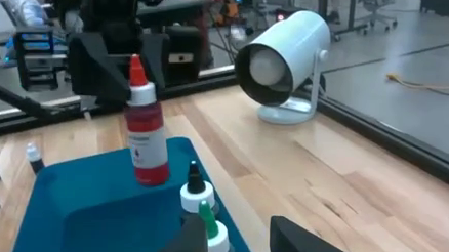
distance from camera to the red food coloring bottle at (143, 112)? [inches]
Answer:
about 11.4 in
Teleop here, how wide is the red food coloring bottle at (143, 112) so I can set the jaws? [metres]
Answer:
about 0.032 m
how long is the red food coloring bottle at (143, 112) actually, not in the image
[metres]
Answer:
about 0.119 m
